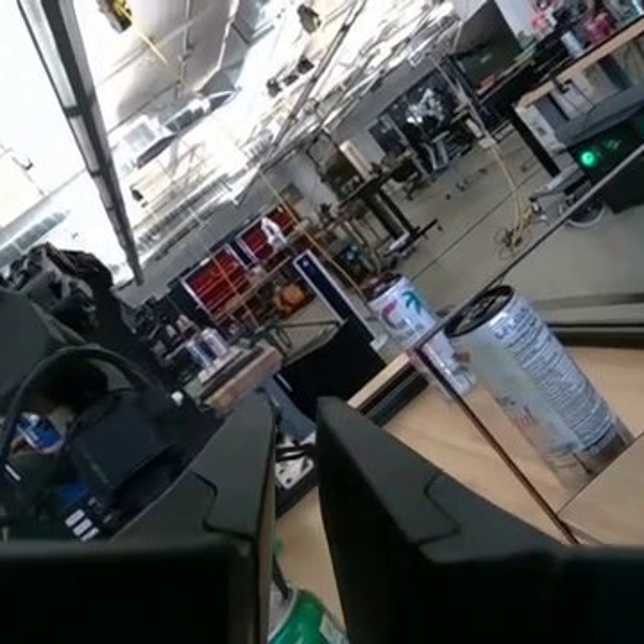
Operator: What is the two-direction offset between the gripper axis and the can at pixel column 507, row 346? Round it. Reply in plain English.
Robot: It's 16 cm right and 9 cm down.
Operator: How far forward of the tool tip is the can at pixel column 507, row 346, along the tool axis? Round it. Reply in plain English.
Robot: The can at pixel column 507, row 346 is 25 cm ahead.
